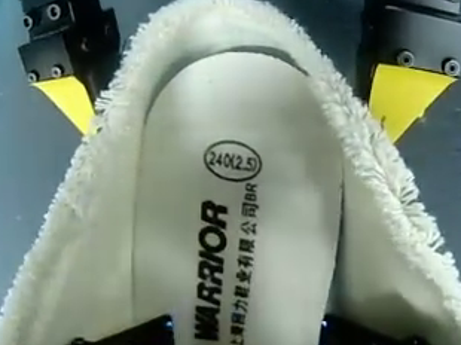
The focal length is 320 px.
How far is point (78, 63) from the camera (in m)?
0.069
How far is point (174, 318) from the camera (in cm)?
9.1
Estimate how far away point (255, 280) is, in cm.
9.0
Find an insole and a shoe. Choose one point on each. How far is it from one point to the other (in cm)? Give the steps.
Insole: at (240, 164), depth ~ 8.8 cm
Shoe: at (235, 201), depth ~ 8.9 cm
Gap in the image plane ~ 1.0 cm
Depth gap = 8.9 - 8.8 = 0.1 cm
Distance = sqrt(gap in the image plane**2 + depth gap**2) = sqrt(1.0**2 + 0.1**2) = 1.0 cm
